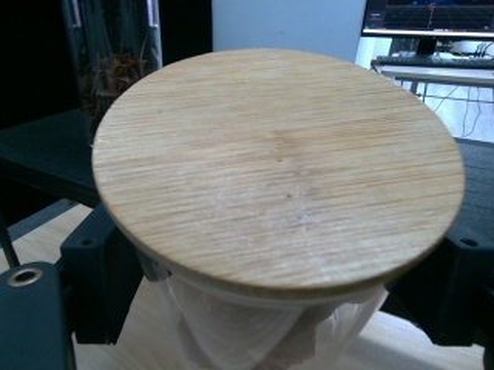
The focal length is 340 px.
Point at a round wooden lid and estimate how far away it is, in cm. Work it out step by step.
Pixel: (278, 165)
Opposite edges: (94, 174), (462, 174)
Span in pixels = 462 - 94 = 368 px
Real span: about 6.9 cm
Depth = focal length * real span / span in pixels = 340 * 6.9 / 368 = 6.4 cm
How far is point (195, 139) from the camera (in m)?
0.07
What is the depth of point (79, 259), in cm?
6.7
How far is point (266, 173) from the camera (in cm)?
6.3
